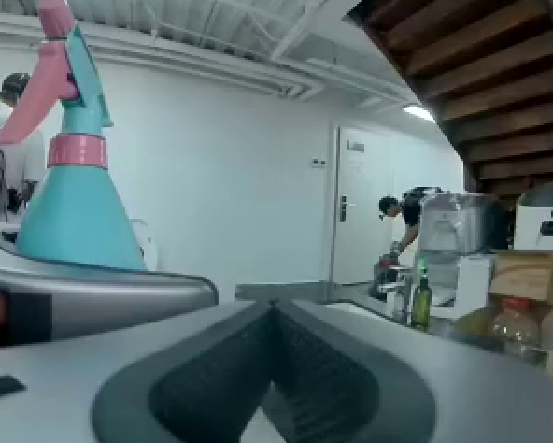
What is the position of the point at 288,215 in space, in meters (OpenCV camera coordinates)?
(0.135, -0.059, 3.155)

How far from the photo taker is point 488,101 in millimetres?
1749

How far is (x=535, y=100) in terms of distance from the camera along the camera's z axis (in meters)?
1.557

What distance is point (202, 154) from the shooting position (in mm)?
2728

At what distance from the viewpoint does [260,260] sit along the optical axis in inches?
120.51

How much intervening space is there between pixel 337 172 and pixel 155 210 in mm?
2108

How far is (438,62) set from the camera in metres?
1.732

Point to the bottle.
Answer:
(71, 191)

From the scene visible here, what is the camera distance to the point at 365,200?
3.550 metres

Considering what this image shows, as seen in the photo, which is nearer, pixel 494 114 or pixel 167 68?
pixel 494 114

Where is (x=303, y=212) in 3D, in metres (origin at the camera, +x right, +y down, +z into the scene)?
(0.309, -0.102, 3.224)

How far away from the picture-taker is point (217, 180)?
9.218 ft

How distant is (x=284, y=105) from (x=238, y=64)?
863mm

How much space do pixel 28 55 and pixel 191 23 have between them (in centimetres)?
163.5

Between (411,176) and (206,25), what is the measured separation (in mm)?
3389

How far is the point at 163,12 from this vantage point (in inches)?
79.02

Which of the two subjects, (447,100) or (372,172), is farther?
(372,172)

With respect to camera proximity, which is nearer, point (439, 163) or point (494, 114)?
point (494, 114)
